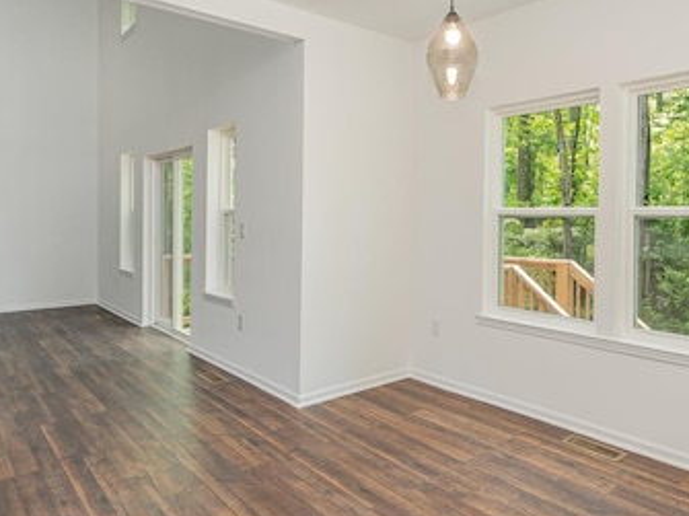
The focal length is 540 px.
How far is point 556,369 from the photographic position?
3266 mm

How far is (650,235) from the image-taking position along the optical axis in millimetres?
2837

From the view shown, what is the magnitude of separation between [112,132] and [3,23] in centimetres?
184

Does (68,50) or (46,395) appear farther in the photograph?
(68,50)

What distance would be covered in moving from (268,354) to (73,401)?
4.42ft

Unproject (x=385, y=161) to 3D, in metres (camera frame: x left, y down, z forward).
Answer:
(-0.34, -0.76, 4.13)

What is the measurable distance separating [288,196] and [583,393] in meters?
2.33

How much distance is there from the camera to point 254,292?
4.39m

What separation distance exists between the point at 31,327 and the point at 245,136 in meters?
3.90

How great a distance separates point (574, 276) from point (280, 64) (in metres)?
2.54

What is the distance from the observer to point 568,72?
10.1ft

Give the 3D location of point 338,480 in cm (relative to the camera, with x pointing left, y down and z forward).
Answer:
(1, 110, 280)

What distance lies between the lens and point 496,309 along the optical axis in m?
3.76

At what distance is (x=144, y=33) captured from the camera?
6.40 meters

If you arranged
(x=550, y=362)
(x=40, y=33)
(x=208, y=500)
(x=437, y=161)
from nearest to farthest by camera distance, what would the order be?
1. (x=208, y=500)
2. (x=550, y=362)
3. (x=437, y=161)
4. (x=40, y=33)

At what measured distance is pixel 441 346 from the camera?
4.11 metres

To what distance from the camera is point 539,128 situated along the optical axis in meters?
3.42

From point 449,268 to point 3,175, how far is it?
6.28 metres

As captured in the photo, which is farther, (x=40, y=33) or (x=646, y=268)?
(x=40, y=33)

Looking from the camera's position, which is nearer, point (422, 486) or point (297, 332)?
point (422, 486)

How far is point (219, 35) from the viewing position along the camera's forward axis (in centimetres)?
473

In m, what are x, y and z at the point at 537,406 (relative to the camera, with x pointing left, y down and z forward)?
(-1.26, 0.94, 3.39)

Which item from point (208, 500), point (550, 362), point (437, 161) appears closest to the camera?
point (208, 500)
